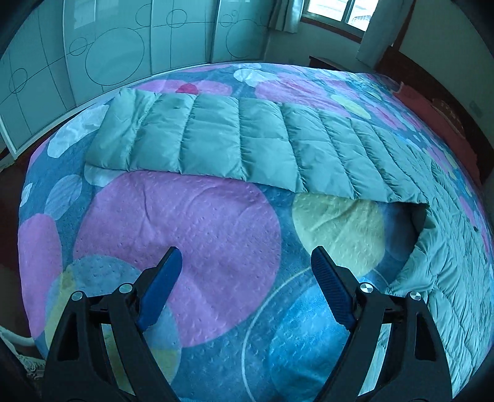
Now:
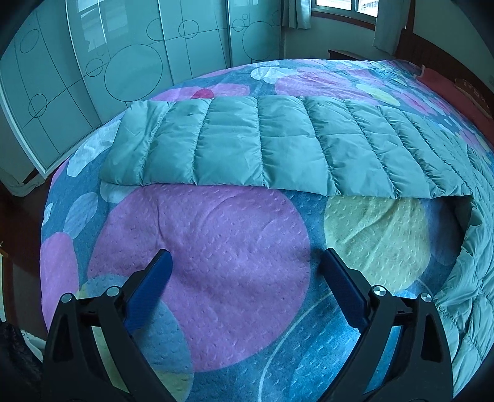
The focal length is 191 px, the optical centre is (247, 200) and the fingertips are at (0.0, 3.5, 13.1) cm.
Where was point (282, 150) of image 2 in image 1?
[259, 149]
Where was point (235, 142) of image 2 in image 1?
[218, 138]
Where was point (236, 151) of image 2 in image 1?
[219, 146]
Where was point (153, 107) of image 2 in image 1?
[141, 96]
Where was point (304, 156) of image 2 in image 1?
[278, 156]
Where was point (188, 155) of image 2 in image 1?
[174, 146]
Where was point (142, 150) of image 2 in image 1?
[129, 137]
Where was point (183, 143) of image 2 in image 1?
[170, 134]
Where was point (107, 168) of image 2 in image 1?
[94, 152]
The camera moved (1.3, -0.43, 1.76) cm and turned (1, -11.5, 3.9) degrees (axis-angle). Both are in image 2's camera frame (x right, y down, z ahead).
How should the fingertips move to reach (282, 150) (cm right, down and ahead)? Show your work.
Match in image 1: (259, 149)
Lens distortion: too large to triangulate
Estimated depth ~ 14.1 cm
Right of the camera ~ 2.7 cm
Down from the camera ~ -3.8 cm
From the fingertips = (right, down, depth) - fingertips = (2.7, -3.8, 14.1) - (0.0, 3.5, 13.1) = (2.7, -7.3, 1.0) cm
Would the fingertips close on that exact spot? no
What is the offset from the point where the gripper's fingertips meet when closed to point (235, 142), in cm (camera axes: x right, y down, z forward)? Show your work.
Match in image 1: (218, 138)
Lens distortion: too large to triangulate
Estimated depth ~ 14.7 cm
Right of the camera = (x - centre x) * depth / focal length = (235 - 247) * 14.7 / 191 = -0.9 cm
Down from the camera = (y - centre y) * depth / focal length = (142 - 200) * 14.7 / 191 = -4.5 cm
From the fingertips = (right, down, depth) - fingertips = (-0.9, -4.5, 14.7) - (0.0, 3.5, 13.1) = (-0.9, -8.0, 1.6) cm
Would the fingertips close on that exact spot? no
